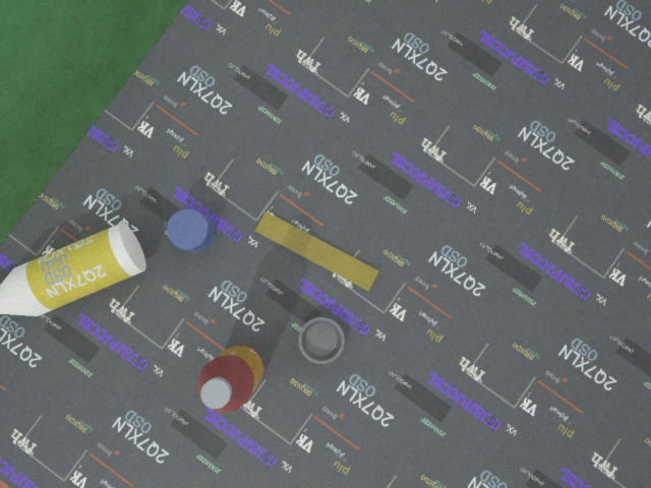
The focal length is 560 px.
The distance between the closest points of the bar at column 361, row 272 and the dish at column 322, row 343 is 2.3 inches.
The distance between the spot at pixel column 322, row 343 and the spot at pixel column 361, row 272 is 4.2 inches.
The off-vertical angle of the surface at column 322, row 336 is 90 degrees.
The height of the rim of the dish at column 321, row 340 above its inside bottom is 0.5 inches.
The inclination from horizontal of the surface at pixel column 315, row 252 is 0 degrees.
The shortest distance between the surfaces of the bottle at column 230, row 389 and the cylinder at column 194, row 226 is 5.4 inches.
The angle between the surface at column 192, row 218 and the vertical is 89 degrees.
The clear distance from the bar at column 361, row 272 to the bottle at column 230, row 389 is 5.5 inches.
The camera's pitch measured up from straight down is 4 degrees.
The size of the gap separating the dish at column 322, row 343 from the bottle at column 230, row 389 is 2.1 inches.
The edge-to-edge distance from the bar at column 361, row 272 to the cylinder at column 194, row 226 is 2.2 inches.
